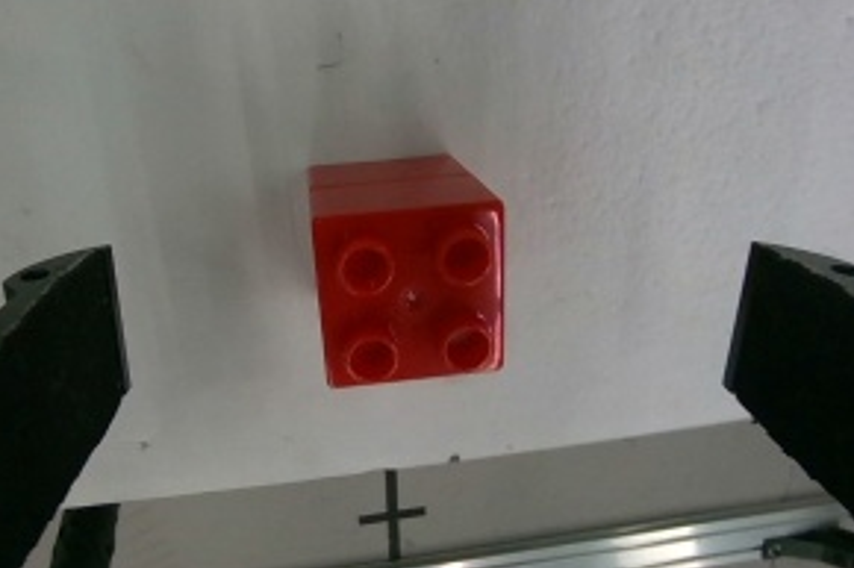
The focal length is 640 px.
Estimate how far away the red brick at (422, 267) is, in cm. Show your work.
Real size: about 3.0 cm
Opposite edges: (315, 278), (503, 259)
Size in pixels = sqrt((503 - 315)^2 + (278 - 259)^2) = 189 px
Distance = focal length * real size / size in pixels = 640 * 3.0 / 189 = 10.2 cm
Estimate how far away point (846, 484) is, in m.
0.08
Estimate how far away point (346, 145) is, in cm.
13.5
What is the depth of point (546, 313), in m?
0.15
